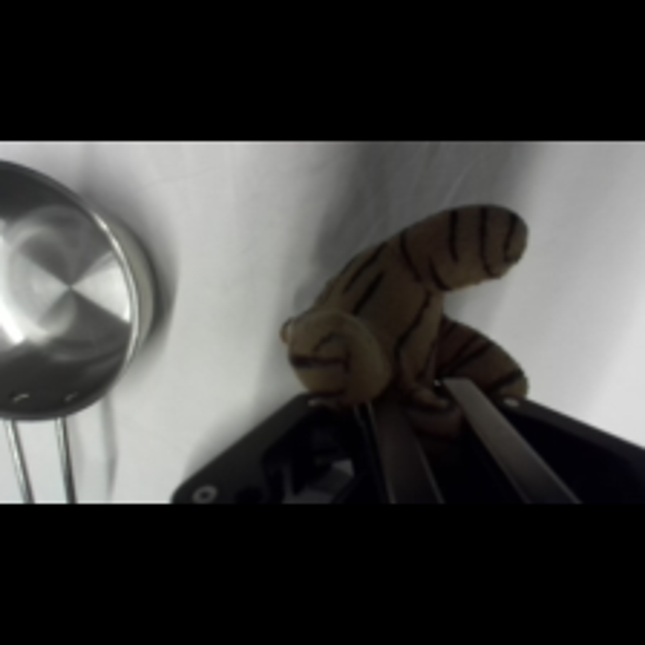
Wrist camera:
(1) Depth estimate for the spot at pixel (217, 312), please.
Solution: 226 mm
(2) Along the viewing direction, how far away is the spot at pixel (70, 283)?
Solution: 220 mm
(3) Can you tell how far the spot at pixel (603, 413) is from the camera?
Solution: 248 mm
